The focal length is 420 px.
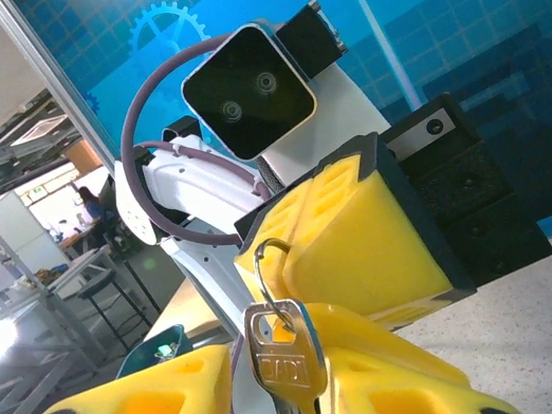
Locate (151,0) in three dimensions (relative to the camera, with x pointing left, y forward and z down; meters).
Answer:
(0.207, 0.683, -0.344)

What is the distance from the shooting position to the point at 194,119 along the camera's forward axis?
1.367 ft

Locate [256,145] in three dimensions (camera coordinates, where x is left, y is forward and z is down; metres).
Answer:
(0.008, 0.168, -0.025)

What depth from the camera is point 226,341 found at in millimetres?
916

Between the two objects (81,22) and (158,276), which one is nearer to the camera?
(81,22)

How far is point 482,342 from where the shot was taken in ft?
1.771

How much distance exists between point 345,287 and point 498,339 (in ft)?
1.770

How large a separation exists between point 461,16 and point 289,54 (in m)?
0.578

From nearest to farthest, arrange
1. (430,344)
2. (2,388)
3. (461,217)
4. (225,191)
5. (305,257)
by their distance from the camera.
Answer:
(305,257)
(461,217)
(225,191)
(430,344)
(2,388)

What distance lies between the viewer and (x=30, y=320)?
3304mm

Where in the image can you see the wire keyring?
[257,265]

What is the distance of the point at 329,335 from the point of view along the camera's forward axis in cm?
8.5

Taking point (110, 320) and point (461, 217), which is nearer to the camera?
point (461, 217)

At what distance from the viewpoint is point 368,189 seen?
100 mm

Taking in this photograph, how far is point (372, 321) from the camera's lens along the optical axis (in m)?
0.091

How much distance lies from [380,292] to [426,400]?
2.8cm

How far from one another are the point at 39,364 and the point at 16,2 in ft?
10.889

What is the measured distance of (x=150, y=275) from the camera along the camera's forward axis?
3.620 metres

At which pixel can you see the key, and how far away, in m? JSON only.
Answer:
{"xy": [284, 359], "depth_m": 0.084}
